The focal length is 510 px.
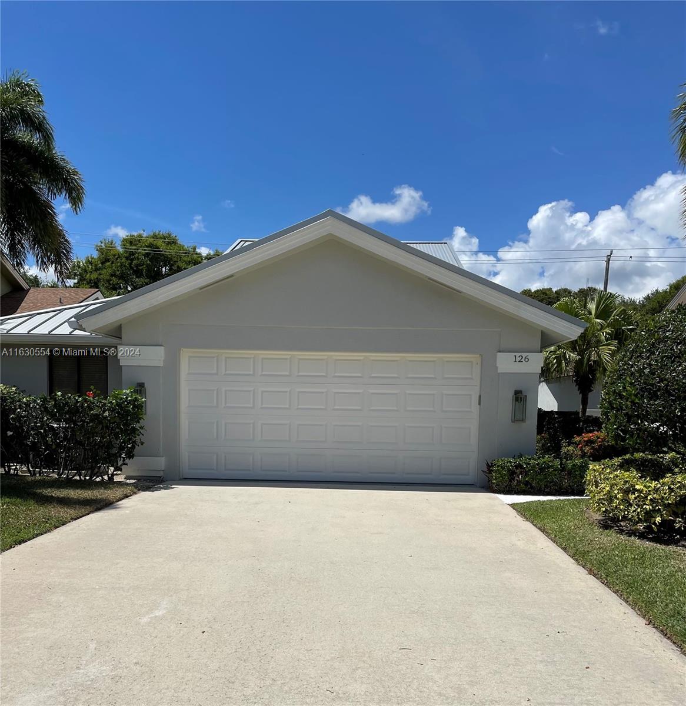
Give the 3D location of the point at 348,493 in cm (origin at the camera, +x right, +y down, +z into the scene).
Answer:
(9, 228, 828)

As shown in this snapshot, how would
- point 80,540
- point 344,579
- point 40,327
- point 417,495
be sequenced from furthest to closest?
point 40,327, point 417,495, point 80,540, point 344,579

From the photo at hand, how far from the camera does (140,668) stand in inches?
129

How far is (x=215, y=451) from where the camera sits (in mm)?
9203

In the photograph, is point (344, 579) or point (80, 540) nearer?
point (344, 579)

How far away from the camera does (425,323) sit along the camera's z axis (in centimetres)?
890

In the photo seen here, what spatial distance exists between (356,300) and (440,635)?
5993 mm

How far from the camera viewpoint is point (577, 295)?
41.9 m

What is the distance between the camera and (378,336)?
8.95 metres

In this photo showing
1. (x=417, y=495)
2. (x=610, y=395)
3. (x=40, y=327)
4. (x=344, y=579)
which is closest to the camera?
(x=344, y=579)

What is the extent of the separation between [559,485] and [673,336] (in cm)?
316

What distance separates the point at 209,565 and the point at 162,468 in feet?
14.5

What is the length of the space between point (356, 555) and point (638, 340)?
463 cm

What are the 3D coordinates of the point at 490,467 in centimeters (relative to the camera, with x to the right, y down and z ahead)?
(250, 193, 863)

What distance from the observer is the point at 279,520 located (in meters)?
6.64

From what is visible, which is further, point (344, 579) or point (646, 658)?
point (344, 579)

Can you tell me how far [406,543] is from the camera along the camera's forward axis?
19.2 ft

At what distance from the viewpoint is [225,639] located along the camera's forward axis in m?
3.63

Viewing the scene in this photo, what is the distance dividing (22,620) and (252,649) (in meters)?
1.83

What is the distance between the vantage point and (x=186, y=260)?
39125 mm

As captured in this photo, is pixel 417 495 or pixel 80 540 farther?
pixel 417 495

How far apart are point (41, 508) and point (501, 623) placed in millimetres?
5914

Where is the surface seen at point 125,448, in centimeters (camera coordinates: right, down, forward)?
(-361, 158, 849)
